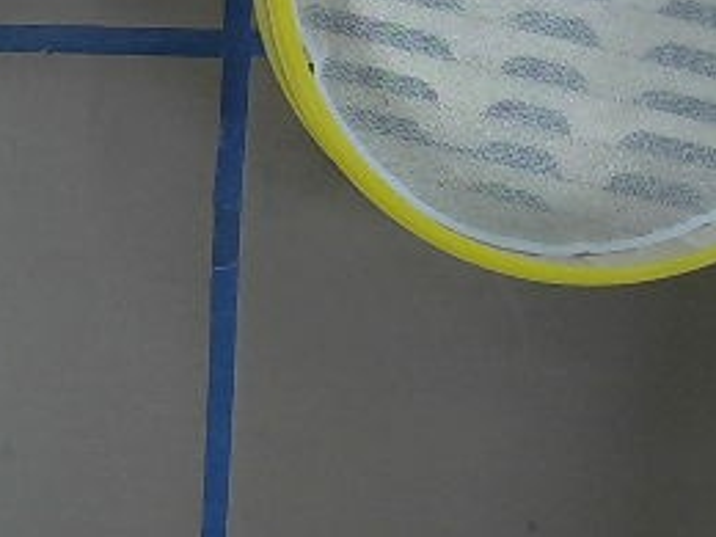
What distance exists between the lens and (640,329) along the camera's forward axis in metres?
0.517

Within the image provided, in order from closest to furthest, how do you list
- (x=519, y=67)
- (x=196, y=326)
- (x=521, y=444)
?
(x=519, y=67)
(x=196, y=326)
(x=521, y=444)

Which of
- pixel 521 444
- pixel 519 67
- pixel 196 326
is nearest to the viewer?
pixel 519 67

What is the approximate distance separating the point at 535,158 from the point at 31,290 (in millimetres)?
191

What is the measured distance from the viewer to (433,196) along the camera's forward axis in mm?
452

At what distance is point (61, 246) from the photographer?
472 millimetres

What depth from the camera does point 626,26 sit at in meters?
0.457

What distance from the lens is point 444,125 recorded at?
0.455m

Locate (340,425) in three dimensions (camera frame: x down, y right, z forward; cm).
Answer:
(6.1, -0.7, 50.8)

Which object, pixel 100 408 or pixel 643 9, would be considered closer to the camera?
pixel 643 9

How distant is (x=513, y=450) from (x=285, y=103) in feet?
0.542

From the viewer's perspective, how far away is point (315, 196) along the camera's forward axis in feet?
1.585

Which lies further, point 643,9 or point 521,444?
point 521,444

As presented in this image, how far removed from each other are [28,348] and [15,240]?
0.043 meters

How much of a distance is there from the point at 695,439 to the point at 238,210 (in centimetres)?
20.2

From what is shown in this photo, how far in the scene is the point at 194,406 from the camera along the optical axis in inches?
19.55

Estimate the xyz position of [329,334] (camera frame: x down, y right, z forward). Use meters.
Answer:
(0.025, -0.011, 0.498)

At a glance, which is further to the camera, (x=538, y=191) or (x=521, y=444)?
(x=521, y=444)

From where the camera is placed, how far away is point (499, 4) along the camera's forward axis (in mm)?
448

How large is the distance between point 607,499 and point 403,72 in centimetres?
19.8

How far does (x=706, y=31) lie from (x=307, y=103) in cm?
14.5

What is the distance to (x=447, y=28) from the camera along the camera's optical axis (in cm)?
44.7

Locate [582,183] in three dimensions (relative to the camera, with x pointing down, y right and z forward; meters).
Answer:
(-0.030, 0.078, 0.468)
